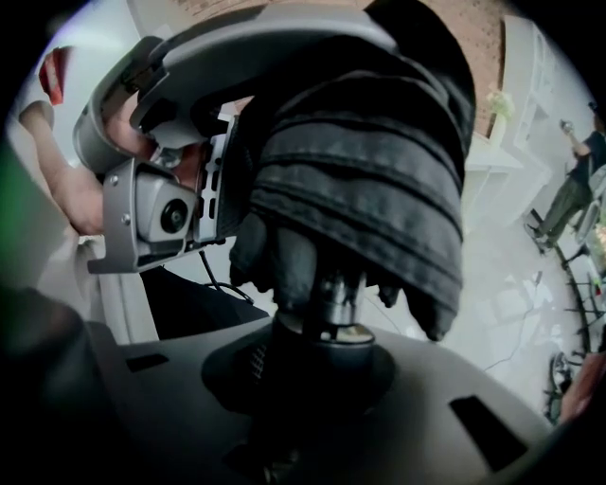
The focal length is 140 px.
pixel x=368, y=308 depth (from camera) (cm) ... 84
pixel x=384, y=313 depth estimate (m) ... 0.80
